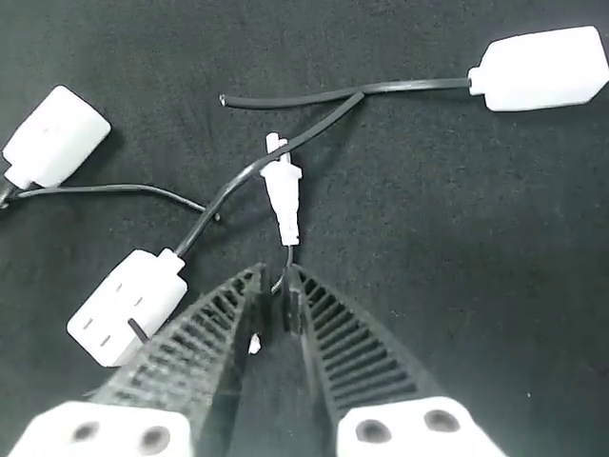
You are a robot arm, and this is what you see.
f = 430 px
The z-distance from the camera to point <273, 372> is 0.195 meters.
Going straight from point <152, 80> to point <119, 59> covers 0.028 meters.
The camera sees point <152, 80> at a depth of 0.248 meters.
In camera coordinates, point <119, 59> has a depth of 0.256 meters.
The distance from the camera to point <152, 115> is 0.242 meters.
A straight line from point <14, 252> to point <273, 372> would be 0.155 meters long.
